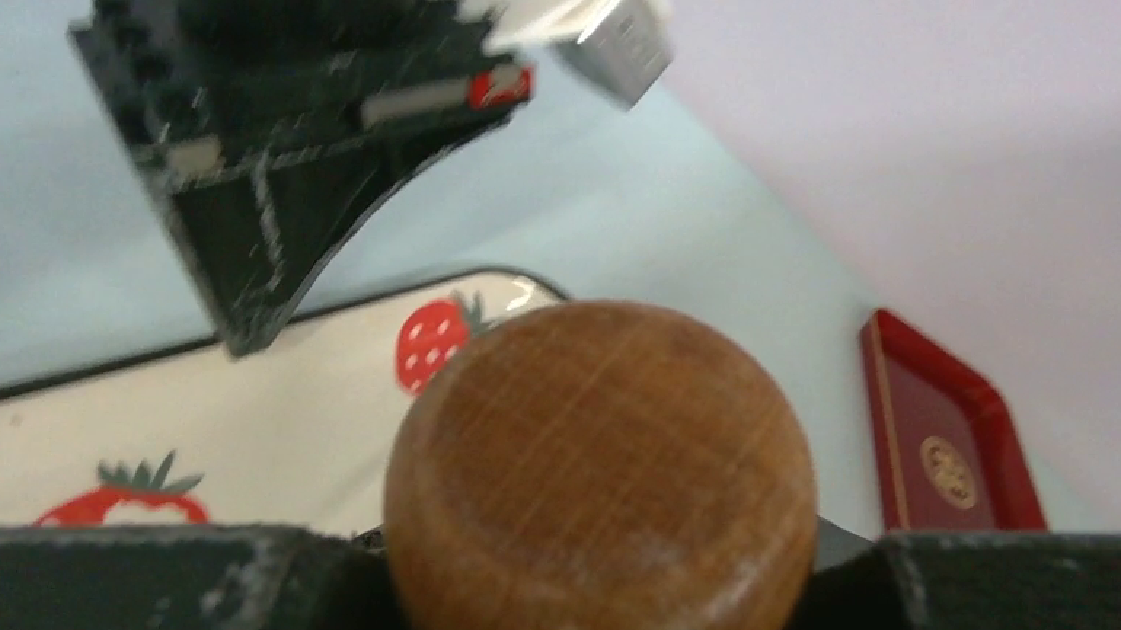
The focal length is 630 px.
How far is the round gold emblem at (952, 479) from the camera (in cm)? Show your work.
Actual size ≈ 5.8 cm
Endpoints: (928, 436), (969, 508)
Size in the image = √((969 − 928)² + (508 − 436)²) = 83 px
Distance = focal length × actual size ÷ size in the image = 630 × 5.8 ÷ 83 = 44.0 cm
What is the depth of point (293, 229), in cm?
18.4
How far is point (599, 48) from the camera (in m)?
0.193
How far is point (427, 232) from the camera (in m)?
0.318
